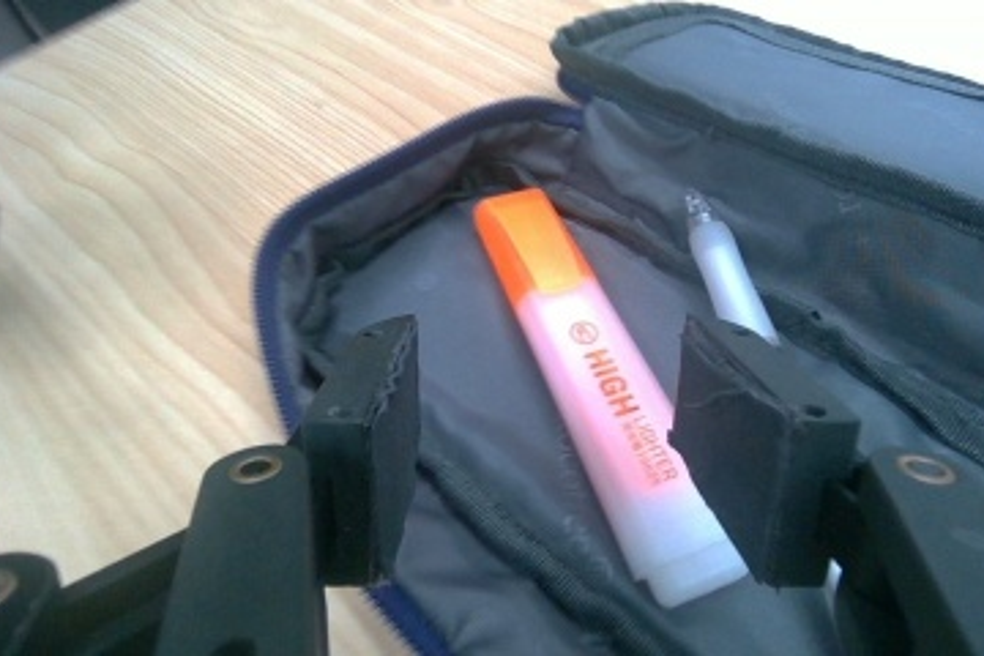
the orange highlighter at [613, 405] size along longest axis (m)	0.12
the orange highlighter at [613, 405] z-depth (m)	0.14
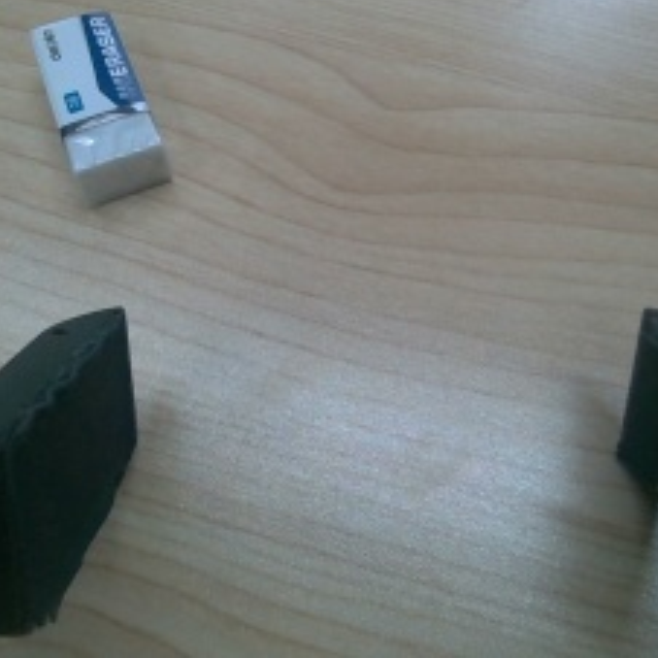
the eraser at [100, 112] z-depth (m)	0.12
